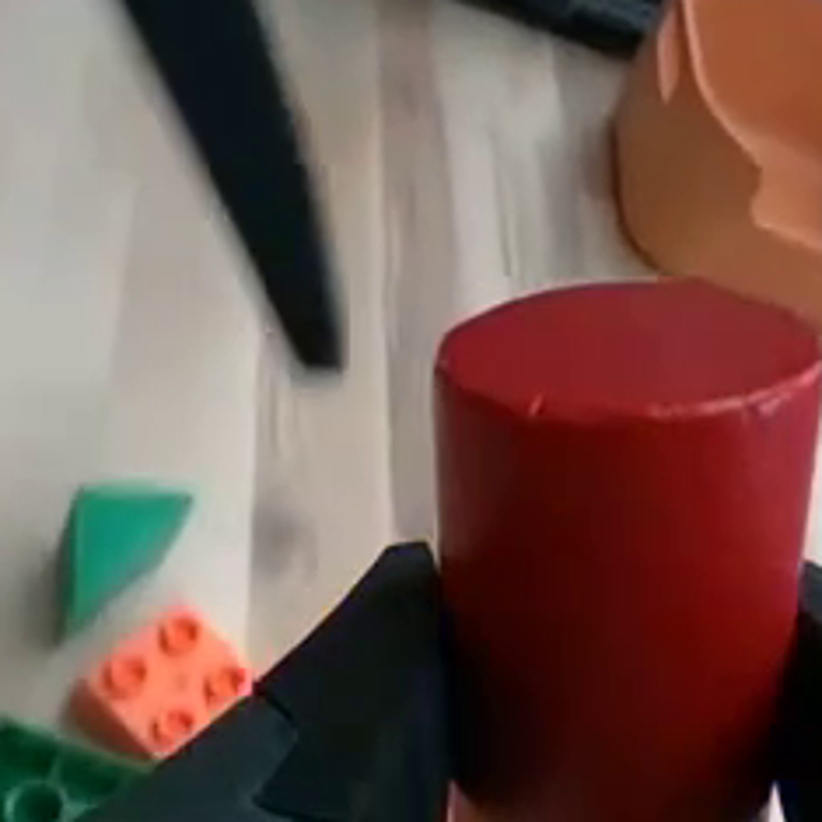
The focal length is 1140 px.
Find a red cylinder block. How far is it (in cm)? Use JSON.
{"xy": [624, 390], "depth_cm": 7.6}
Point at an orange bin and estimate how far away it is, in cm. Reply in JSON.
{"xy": [788, 99], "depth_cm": 54.1}
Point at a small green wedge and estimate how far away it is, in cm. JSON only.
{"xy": [127, 519], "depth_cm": 27.3}
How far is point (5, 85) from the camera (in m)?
0.369
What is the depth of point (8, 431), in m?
0.304
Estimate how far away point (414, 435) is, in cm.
36.6
